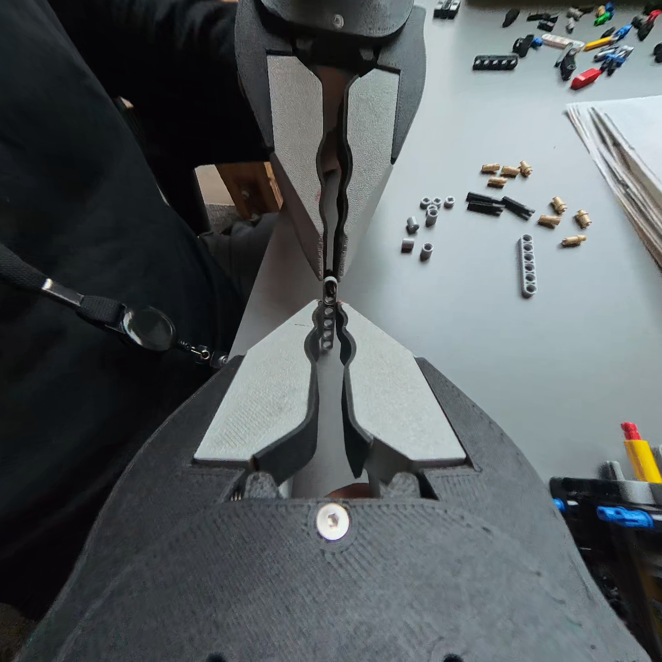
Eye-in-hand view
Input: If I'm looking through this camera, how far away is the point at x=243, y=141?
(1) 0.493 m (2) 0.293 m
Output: (2) 0.293 m
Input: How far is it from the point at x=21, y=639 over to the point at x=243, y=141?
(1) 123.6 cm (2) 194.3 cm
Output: (1) 123.6 cm
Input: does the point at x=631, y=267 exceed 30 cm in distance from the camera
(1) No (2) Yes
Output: (1) No
